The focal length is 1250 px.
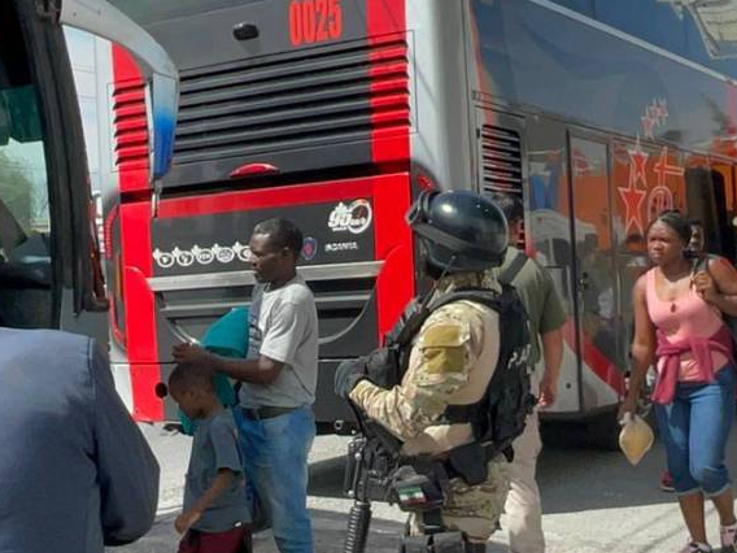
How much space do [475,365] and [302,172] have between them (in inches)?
177

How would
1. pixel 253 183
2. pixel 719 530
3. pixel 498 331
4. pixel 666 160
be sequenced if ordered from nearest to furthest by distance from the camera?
1. pixel 498 331
2. pixel 719 530
3. pixel 253 183
4. pixel 666 160

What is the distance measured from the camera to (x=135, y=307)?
880 cm

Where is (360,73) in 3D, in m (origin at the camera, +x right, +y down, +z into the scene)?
(-0.05, -1.22, 7.62)

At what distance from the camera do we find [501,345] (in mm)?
3656

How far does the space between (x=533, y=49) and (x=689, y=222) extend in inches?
98.0

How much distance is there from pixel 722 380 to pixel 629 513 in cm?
186

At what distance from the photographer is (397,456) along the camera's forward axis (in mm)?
3719

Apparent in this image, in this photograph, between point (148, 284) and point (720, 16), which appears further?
point (720, 16)

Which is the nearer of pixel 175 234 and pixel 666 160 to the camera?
pixel 175 234

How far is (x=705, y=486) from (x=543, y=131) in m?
3.22

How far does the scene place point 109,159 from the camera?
884 cm

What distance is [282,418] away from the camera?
5030mm

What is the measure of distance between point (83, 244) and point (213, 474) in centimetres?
121

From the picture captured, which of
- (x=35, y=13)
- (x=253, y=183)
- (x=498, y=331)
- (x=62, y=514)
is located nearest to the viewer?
(x=62, y=514)

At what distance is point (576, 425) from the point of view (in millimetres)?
10110

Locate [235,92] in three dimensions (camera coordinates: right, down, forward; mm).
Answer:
(-849, -1172, 8100)

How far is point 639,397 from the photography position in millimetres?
6270

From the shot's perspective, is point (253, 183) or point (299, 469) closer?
point (299, 469)

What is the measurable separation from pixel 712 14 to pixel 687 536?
643cm

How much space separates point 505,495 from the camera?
3774 mm

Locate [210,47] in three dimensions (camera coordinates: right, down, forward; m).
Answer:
(-1.02, -1.48, 8.19)

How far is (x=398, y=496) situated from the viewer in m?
3.62
